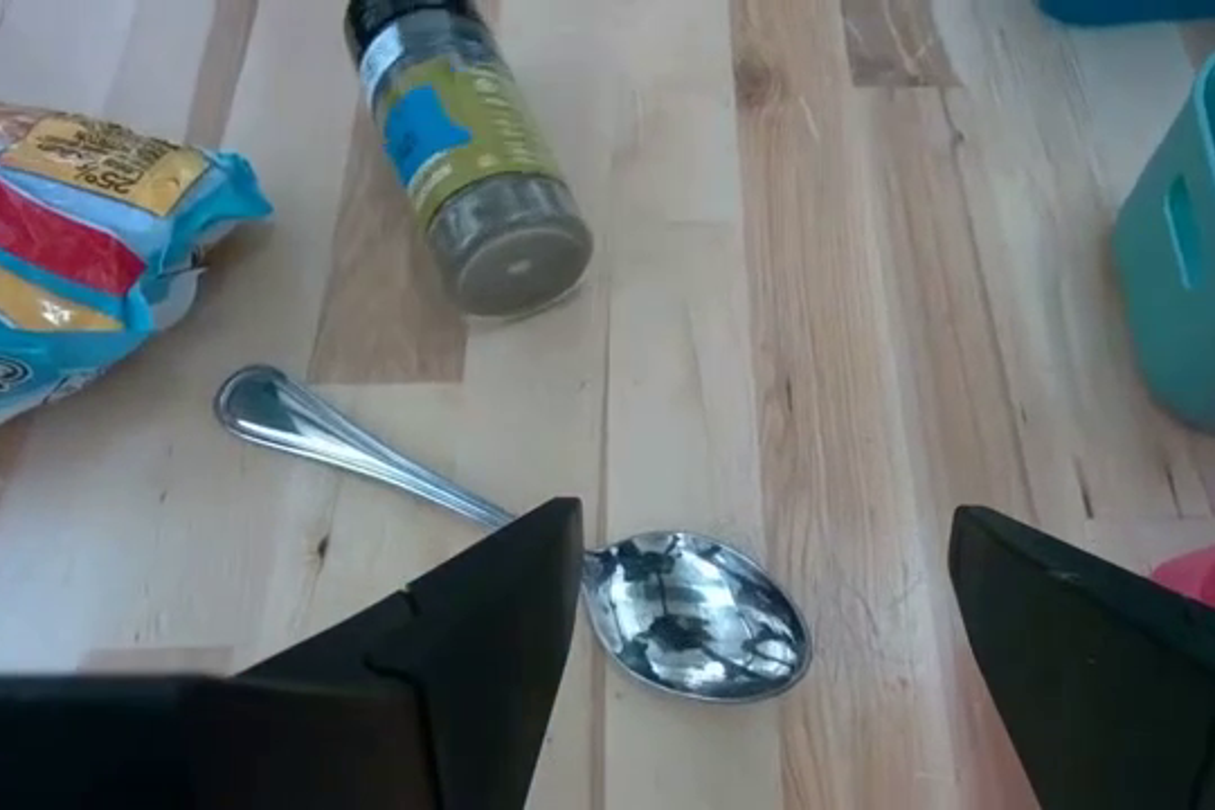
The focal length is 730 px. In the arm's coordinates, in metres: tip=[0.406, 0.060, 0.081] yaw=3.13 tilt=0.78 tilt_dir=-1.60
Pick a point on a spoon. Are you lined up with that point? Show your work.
Spoon: at (698, 626)
Going straight down, the gripper lands at: (739, 610)
Gap right in the image ≈ -0.010 m
Gap up in the image ≈ -0.003 m
Image right, in the arm's axes = (cos(yaw), sin(yaw)) = (cos(3.13), sin(3.13)) = (-1.000, 0.012)
Image up, in the arm's axes = (-sin(yaw), cos(yaw)) = (-0.012, -1.000)
Move = gap right × image right + gap up × image up = -0.010 × (-1.000, 0.012) + (-0.003) × (-0.012, -1.000) = (0.010, 0.003) m
Goal = tip + move = (0.406, 0.060) + (0.010, 0.003) = (0.416, 0.063) m
Length of the move = √(0.010² + 0.003²) = 0.010 m
Lined up (within 0.02 m)? 0.010 < 0.02, so yes
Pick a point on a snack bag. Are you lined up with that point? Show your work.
Snack bag: at (109, 201)
Going straight down, the gripper lands at: (739, 610)
Gap right in the image ≈ -0.166 m
Gap up in the image ≈ 0.099 m
Image right, in the arm's axes = (cos(yaw), sin(yaw)) = (cos(3.13), sin(3.13)) = (-1.000, 0.012)
Image up, in the arm's axes = (-sin(yaw), cos(yaw)) = (-0.012, -1.000)
Move = gap right × image right + gap up × image up = -0.166 × (-1.000, 0.012) + 0.099 × (-0.012, -1.000) = (0.165, -0.101) m
Goal = tip + move = (0.406, 0.060) + (0.165, -0.101) = (0.571, -0.041) m
Length of the move = √(0.165² + (-0.101)²) = 0.193 m
Lined up (within 0.02 m)? 0.193 ≥ 0.02, so no
